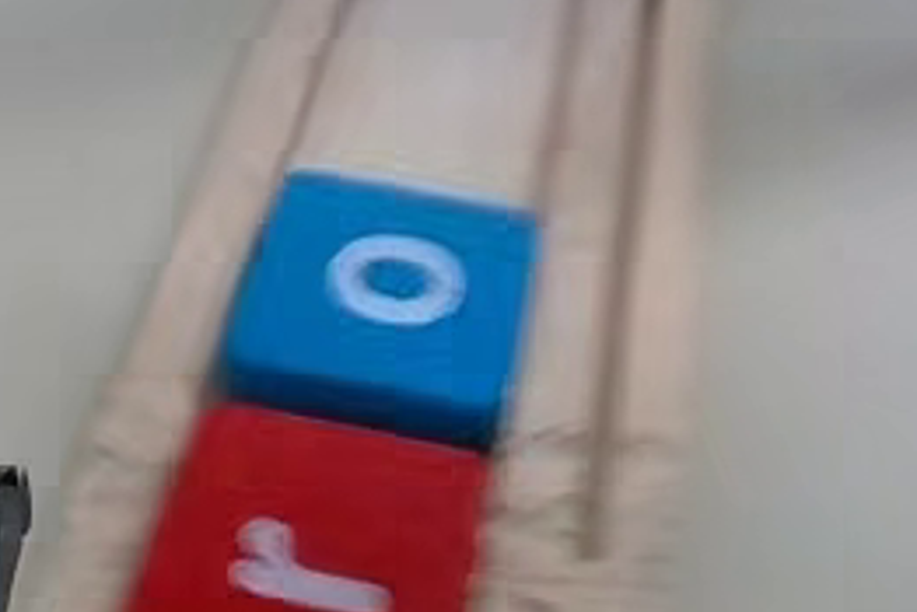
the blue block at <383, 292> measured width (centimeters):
2.9
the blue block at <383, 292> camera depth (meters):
0.145
